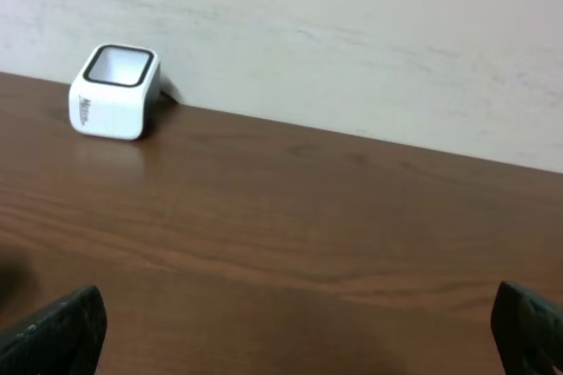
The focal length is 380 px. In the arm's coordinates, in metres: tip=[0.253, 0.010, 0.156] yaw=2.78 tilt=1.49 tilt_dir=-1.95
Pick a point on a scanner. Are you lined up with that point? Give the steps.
Scanner: at (113, 91)
Where the gripper would land if it went straight down: below the picture
Error right in the picture ≈ -0.206 m
Error up in the picture ≈ 0.381 m
Picture right, in the arm's axes = (cos(yaw), sin(yaw)) = (cos(2.78), sin(2.78)) = (-0.935, 0.354)
Picture up, in the arm's axes = (-sin(yaw), cos(yaw)) = (-0.354, -0.935)
Move = error right × picture right + error up × picture up = -0.206 × (-0.935, 0.354) + 0.381 × (-0.354, -0.935) = (0.058, -0.429) m
Goal = tip + move = (0.253, 0.010) + (0.058, -0.429) = (0.311, -0.419) m
Distance to move = √(0.058² + (-0.429)²) = 0.433 m
Lined up (within 0.02 m)? 0.433 ≥ 0.02, so no
